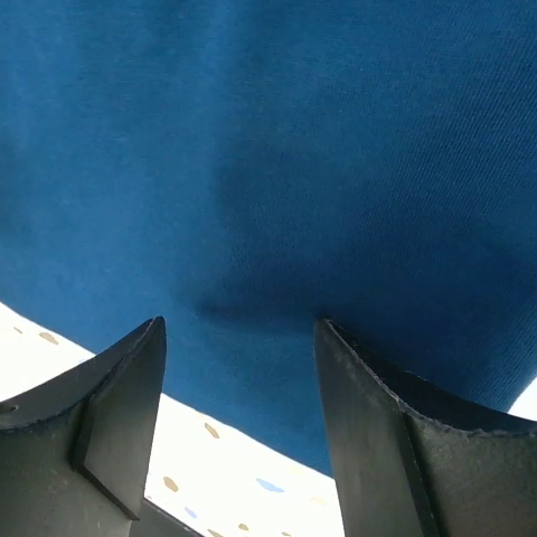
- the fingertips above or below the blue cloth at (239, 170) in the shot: below
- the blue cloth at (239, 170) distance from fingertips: 2.1 inches
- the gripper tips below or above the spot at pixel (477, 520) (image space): above
